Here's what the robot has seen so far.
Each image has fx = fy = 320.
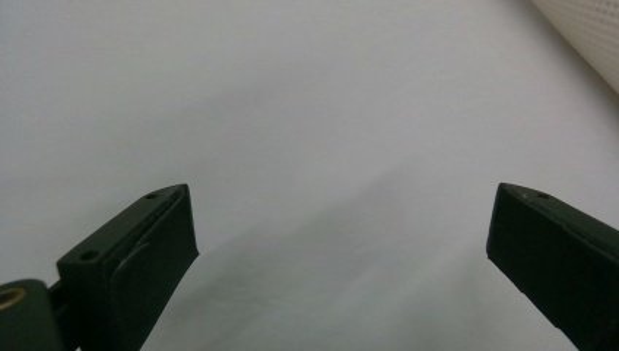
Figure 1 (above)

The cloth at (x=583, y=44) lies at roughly 19.5 centimetres from the camera.
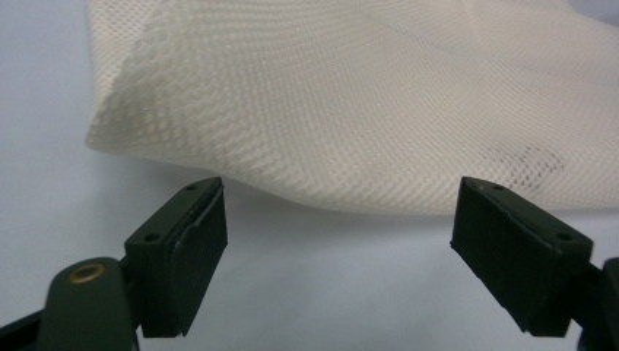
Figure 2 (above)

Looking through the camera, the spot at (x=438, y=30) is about 25.5 centimetres away.
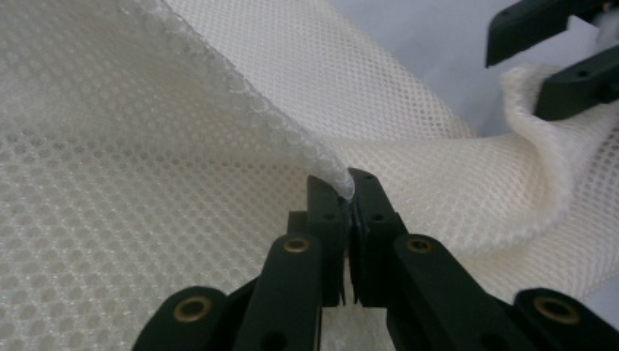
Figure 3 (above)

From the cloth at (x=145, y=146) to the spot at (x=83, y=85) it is 2.6 centimetres.
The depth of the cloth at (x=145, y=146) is 11.3 centimetres.
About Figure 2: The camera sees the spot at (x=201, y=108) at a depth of 12.3 centimetres.
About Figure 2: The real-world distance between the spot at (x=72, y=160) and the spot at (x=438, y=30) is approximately 26.8 centimetres.
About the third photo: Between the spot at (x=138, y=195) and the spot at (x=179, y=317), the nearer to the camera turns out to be the spot at (x=179, y=317).
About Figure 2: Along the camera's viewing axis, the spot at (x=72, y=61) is 18.4 centimetres out.
